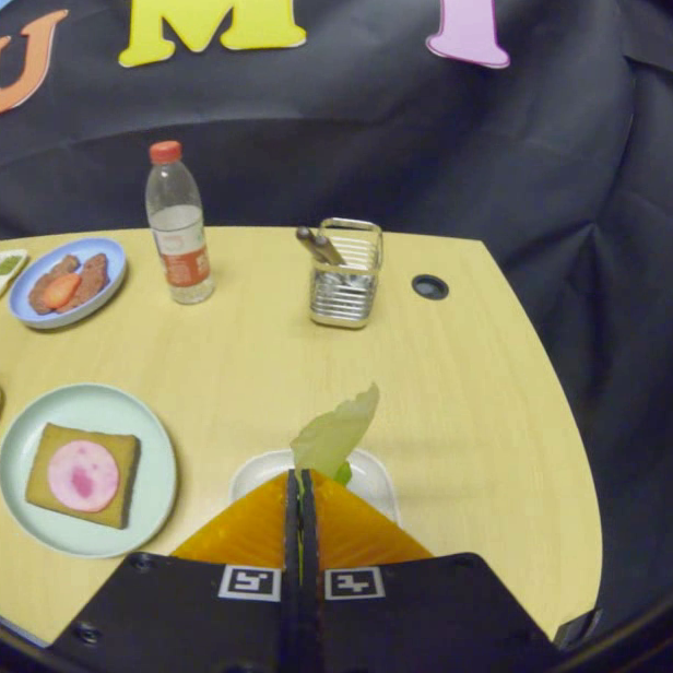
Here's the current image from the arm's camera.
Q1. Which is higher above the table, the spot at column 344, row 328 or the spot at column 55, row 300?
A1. The spot at column 55, row 300 is higher.

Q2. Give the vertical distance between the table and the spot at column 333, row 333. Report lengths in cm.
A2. It's 0.0 centimetres up.

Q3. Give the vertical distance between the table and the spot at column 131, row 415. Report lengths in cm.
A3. Its height is 1.7 centimetres.

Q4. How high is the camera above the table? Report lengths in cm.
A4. The camera is at 31.7 centimetres.

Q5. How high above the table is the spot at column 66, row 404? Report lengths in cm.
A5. Its height is 1.8 centimetres.

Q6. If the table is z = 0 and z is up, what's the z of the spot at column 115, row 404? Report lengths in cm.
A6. Its height is 1.9 centimetres.

